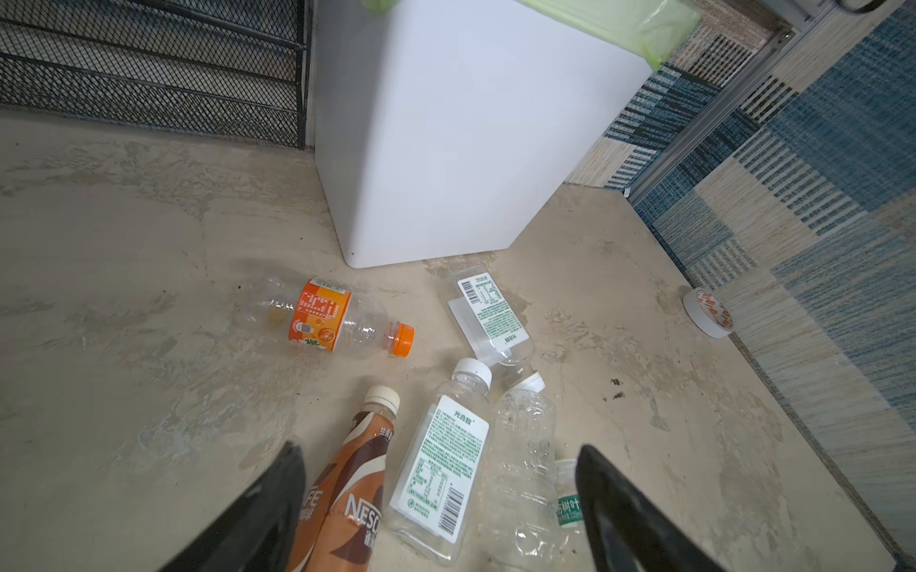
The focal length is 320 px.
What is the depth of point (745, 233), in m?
0.634
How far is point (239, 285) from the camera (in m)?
0.331
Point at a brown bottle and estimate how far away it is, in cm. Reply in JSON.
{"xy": [354, 489], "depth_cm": 22.5}
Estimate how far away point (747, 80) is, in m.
0.615
